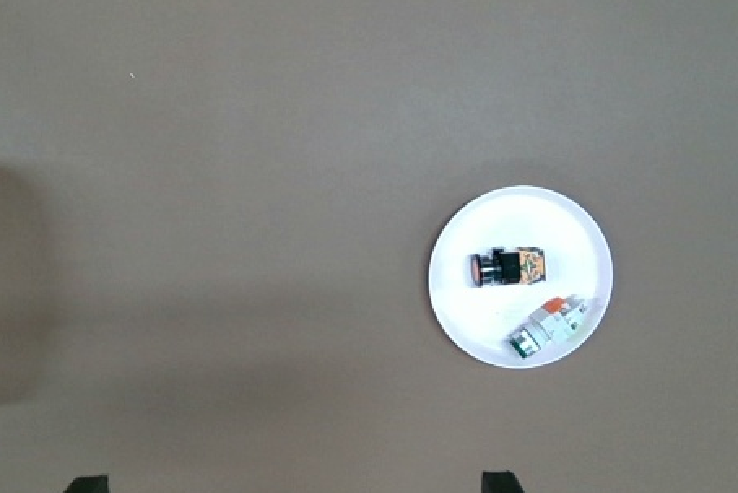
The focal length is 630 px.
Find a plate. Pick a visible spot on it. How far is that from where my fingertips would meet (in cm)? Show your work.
Where the fingertips would meet: pixel (295, 485), depth ≈ 16.4 cm
Plate: pixel (512, 217), depth ≈ 63.8 cm
Ahead = object depth - fingertip depth = 63.8 - 16.4 = 47.4 cm
Right of the fingertips ≈ 18.9 cm
Down from the fingertips ≈ -9.9 cm
Total distance = √(ahead² + right² + down²) = √(47.4² + 18.9² + (-9.9)²) = 52.0 cm
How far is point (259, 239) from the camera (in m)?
0.65
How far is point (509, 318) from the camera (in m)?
0.65
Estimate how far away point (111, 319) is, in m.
0.66
